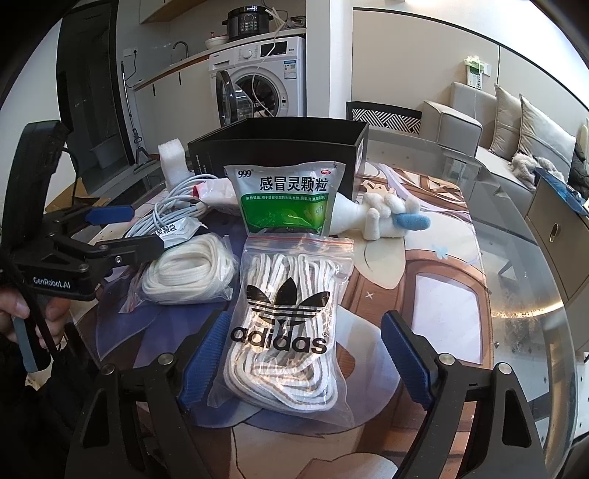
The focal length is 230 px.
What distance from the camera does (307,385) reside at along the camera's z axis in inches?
3.35

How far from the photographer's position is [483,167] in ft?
1.235

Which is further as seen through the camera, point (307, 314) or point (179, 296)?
point (179, 296)

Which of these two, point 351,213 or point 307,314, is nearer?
point 307,314

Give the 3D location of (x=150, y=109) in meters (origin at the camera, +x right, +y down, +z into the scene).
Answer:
(-1.420, -1.321, 1.360)

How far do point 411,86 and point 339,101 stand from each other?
55.8 cm

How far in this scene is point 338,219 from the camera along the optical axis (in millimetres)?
176

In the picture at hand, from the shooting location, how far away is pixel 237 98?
816 mm

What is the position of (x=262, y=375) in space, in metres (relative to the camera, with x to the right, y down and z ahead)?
(-0.019, 0.052, 0.087)

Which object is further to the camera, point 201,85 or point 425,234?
point 201,85

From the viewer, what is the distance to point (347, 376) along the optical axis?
108mm

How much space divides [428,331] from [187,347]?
0.135 meters

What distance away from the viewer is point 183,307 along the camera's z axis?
0.140 m

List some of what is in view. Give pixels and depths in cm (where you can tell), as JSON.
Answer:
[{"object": "green-and-white medicine pouch", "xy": [285, 195], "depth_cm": 15.7}, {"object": "round glass desk", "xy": [523, 280]}, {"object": "open black cardboard box", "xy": [280, 144], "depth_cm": 17.2}]

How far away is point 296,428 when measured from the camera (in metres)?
0.088

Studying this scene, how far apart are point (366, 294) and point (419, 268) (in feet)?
0.175

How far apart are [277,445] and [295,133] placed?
315 millimetres

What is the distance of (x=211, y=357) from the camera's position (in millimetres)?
83
